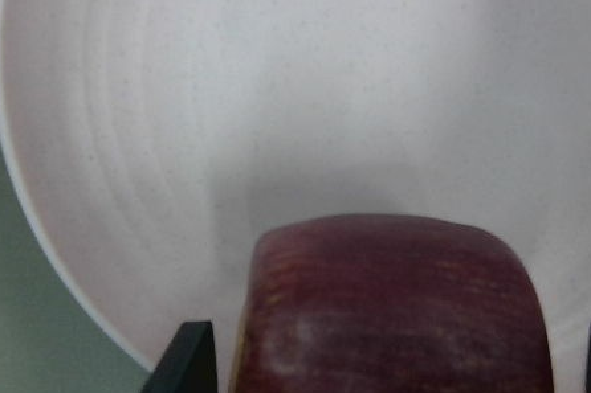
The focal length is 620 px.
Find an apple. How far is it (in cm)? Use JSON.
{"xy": [392, 381], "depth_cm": 11.2}
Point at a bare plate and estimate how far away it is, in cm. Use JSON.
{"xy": [236, 56], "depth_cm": 16.2}
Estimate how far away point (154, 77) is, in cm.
16.1
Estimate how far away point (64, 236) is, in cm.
15.6
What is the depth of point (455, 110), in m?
0.17
